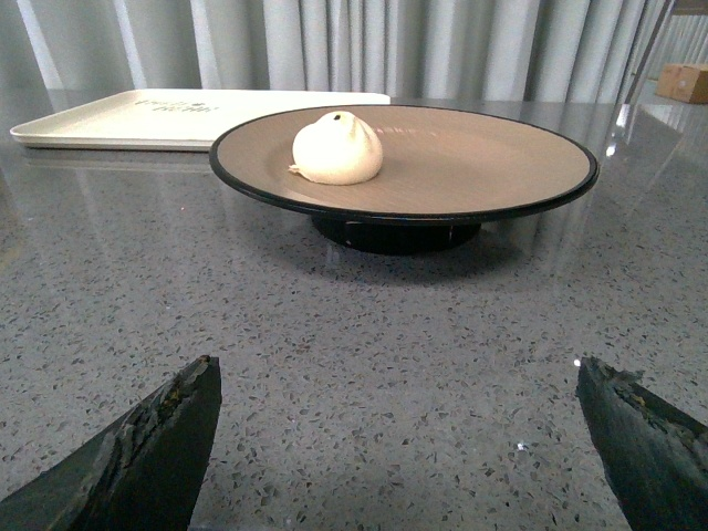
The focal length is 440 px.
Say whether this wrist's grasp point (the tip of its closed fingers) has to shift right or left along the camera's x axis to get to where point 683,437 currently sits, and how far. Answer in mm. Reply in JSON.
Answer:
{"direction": "right", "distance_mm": 47}

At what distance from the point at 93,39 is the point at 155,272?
0.71 m

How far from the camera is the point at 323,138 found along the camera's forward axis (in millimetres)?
261

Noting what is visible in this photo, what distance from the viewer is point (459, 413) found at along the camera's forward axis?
15.3 centimetres

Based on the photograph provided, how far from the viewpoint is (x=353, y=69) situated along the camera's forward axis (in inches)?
27.12

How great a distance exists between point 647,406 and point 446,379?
9.0 cm

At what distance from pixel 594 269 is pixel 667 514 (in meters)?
0.19

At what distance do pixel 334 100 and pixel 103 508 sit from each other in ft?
2.06

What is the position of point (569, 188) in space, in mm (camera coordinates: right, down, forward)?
(104, -40, 213)

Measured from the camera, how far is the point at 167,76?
28.59 inches

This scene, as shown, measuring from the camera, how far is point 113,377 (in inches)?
6.59

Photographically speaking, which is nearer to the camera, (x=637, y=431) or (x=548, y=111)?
(x=637, y=431)

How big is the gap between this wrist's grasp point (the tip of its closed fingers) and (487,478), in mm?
60

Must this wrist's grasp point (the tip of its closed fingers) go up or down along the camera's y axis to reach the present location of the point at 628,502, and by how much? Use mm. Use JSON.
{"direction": "down", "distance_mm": 22}

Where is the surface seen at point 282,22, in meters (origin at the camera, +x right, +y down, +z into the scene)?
(-0.108, -0.373, 0.657)

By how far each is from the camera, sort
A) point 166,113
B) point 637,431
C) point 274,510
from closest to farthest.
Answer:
point 637,431 < point 274,510 < point 166,113

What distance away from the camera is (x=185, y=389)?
8.4 centimetres

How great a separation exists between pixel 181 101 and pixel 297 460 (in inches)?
24.58

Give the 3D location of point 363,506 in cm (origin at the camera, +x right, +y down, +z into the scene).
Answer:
(0.3, 6.7, 12.4)

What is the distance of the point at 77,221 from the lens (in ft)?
0.96

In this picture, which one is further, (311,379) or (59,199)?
(59,199)

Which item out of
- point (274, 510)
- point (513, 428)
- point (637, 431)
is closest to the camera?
point (637, 431)

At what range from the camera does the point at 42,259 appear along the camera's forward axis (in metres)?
0.25

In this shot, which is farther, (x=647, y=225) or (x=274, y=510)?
(x=647, y=225)

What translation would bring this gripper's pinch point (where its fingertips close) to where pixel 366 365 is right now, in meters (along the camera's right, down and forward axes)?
(-0.003, 0.015, 0.073)

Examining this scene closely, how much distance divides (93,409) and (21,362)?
48 mm

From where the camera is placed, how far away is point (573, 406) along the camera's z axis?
15.5cm
